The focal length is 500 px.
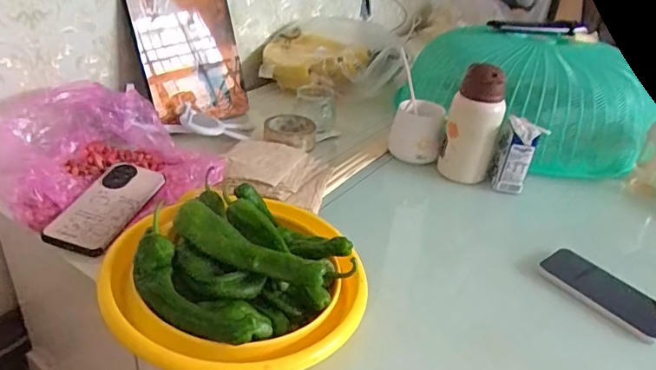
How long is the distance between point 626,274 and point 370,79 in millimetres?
604

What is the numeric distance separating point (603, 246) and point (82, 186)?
2.740 ft

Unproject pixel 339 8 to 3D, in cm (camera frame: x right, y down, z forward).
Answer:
(3.0, -45.1, 127.3)

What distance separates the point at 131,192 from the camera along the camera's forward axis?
2.133 ft

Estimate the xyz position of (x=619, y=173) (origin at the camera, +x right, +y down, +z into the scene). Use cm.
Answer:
(49.3, -2.0, 84.4)

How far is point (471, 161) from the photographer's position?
0.784 meters

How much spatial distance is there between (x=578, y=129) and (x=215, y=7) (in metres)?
0.682

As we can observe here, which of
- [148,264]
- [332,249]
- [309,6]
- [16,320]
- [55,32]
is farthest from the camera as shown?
[309,6]

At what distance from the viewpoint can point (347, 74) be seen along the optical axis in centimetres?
103.7

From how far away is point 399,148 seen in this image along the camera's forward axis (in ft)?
2.714

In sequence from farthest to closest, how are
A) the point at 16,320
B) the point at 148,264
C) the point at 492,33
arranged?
the point at 492,33, the point at 16,320, the point at 148,264

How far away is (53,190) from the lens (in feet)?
2.015

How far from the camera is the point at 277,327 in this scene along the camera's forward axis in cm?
48.1

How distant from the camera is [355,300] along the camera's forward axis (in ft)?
1.623

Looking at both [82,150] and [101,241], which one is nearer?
[101,241]

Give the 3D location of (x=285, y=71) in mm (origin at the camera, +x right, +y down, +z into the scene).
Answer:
(-88, -232, 1020)

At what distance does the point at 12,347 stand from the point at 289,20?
2.729ft

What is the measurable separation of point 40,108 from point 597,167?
867mm

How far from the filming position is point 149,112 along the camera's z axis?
0.743m

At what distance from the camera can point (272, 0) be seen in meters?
1.075

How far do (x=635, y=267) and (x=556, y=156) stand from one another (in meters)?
0.234

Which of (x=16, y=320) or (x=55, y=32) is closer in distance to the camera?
(x=55, y=32)
